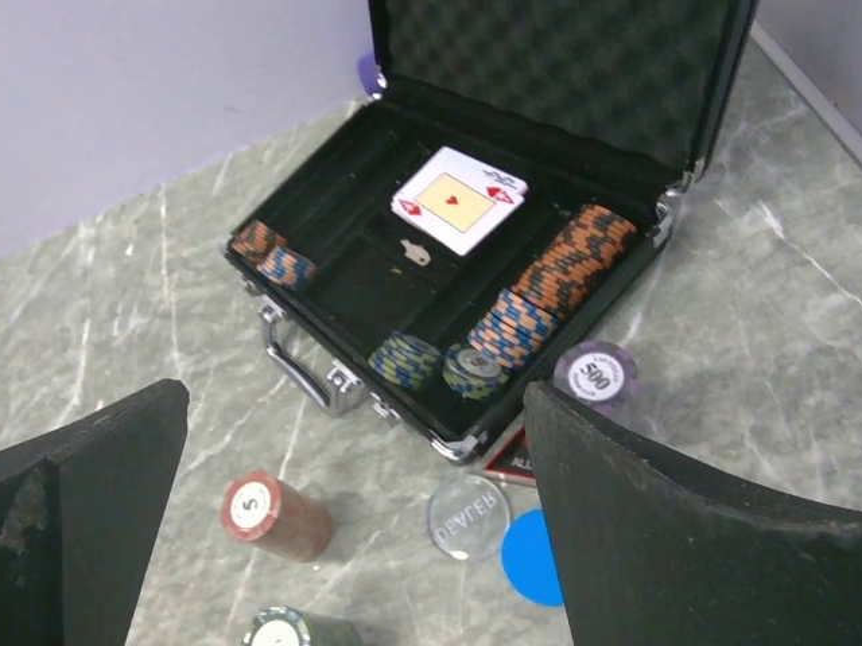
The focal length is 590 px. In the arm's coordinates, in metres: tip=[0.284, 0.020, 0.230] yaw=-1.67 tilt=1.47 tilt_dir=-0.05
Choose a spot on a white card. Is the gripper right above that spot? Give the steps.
White card: pixel (457, 198)
Spot straight below the gripper: (527, 564)
Offset right in the image ≈ -0.012 m
Offset up in the image ≈ 0.257 m
Image right, in the arm's axes = (cos(yaw), sin(yaw)) = (cos(-1.67), sin(-1.67)) = (-0.099, -0.995)
Image up, in the arm's axes = (-sin(yaw), cos(yaw)) = (0.995, -0.099)
Move = offset right · image right + offset up · image up = -0.012 · (-0.099, -0.995) + 0.257 · (0.995, -0.099) = (0.257, -0.014) m
Target = tip + move = (0.284, 0.020) + (0.257, -0.014) = (0.541, 0.006) m
Length of the move = √(0.257² + (-0.014)²) = 0.257 m
Lined up (within 0.02 m)? 0.257 ≥ 0.02, so no
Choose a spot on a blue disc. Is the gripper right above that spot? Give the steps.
Blue disc: pixel (528, 552)
Spot straight below the gripper: (527, 564)
Offset right in the image ≈ 0.001 m
Offset up in the image ≈ 0.006 m
Image right, in the arm's axes = (cos(yaw), sin(yaw)) = (cos(-1.67), sin(-1.67)) = (-0.099, -0.995)
Image up, in the arm's axes = (-sin(yaw), cos(yaw)) = (0.995, -0.099)
Move = offset right · image right + offset up · image up = 0.001 · (-0.099, -0.995) + 0.006 · (0.995, -0.099) = (0.006, -0.002) m
Target = tip + move = (0.284, 0.020) + (0.006, -0.002) = (0.290, 0.018) m
Length of the move = √(0.006² + (-0.002)²) = 0.006 m
Lined up (within 0.02 m)? 0.006 < 0.02, so yes
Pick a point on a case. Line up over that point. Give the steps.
Case: pixel (567, 88)
Spot straight below the gripper: (527, 564)
Offset right in the image ≈ 0.082 m
Offset up in the image ≈ 0.285 m
Image right, in the arm's axes = (cos(yaw), sin(yaw)) = (cos(-1.67), sin(-1.67)) = (-0.099, -0.995)
Image up, in the arm's axes = (-sin(yaw), cos(yaw)) = (0.995, -0.099)
Move = offset right · image right + offset up · image up = 0.082 · (-0.099, -0.995) + 0.285 · (0.995, -0.099) = (0.275, -0.110) m
Target = tip + move = (0.284, 0.020) + (0.275, -0.110) = (0.559, -0.090) m
Length of the move = √(0.275² + (-0.110)²) = 0.296 m
Lined up before moving (within 0.02 m)? 0.296 ≥ 0.02, so no
